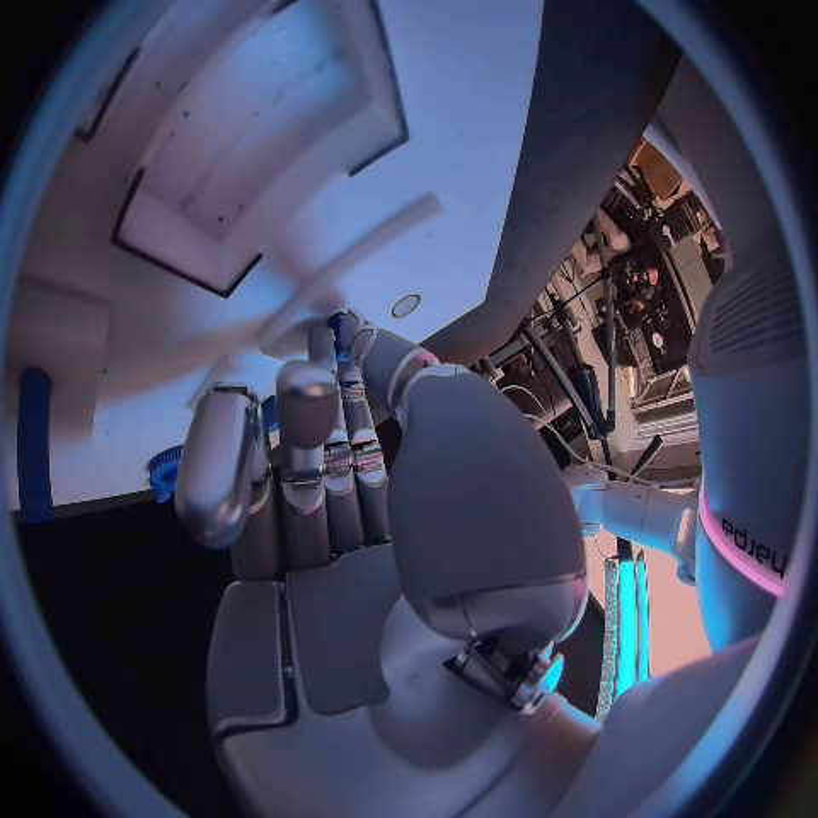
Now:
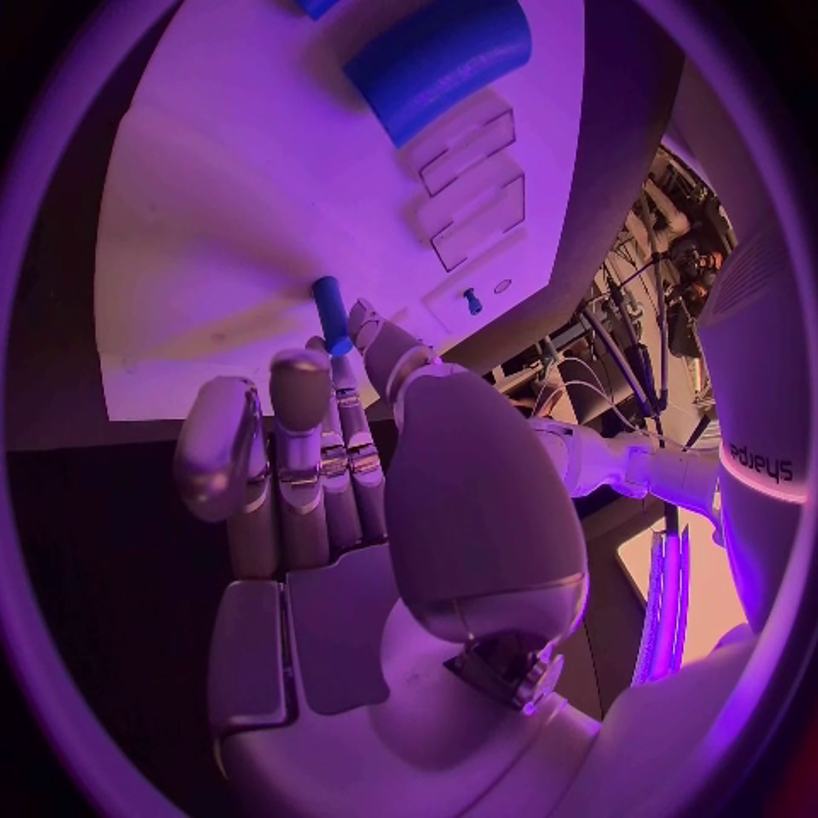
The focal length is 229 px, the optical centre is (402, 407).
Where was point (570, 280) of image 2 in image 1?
[511, 297]
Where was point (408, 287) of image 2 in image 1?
[210, 327]
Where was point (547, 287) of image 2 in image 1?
[484, 305]
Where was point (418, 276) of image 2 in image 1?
[220, 307]
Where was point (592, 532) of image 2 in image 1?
hidden
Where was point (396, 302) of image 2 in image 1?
[203, 353]
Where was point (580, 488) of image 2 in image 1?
hidden
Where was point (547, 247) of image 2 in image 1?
[483, 246]
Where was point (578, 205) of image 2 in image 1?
[535, 177]
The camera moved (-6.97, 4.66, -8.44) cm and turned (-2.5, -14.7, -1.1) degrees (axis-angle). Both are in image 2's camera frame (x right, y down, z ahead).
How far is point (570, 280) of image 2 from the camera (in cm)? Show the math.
Match in image 1: (511, 297)
Lens distortion: too large to triangulate
Depth by eye ≈ 31.3 cm
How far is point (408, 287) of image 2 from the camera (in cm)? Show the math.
Match in image 1: (210, 327)
Lens distortion: too large to triangulate
Depth by eye ≈ 18.5 cm
